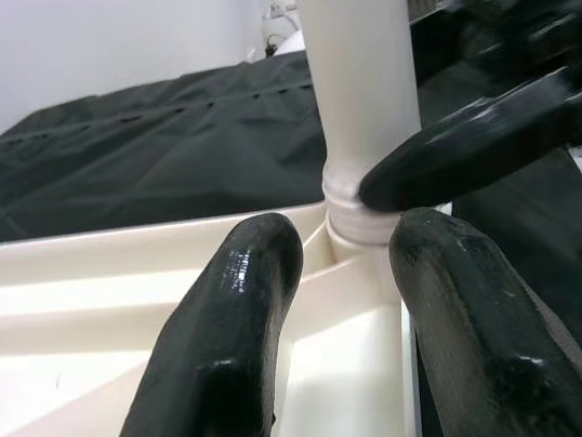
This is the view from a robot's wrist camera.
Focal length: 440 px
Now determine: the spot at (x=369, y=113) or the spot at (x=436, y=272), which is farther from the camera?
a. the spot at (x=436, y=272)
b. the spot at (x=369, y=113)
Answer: b.
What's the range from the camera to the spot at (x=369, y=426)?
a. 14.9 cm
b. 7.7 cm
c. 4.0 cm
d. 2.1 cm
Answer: a.
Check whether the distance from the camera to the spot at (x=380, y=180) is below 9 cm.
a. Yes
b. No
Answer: b.
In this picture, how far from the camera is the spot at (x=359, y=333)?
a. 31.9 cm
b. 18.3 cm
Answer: b.
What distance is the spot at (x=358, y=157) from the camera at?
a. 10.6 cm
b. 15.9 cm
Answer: b.
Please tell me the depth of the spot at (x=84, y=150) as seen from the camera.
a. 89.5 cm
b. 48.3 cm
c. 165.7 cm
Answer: b.
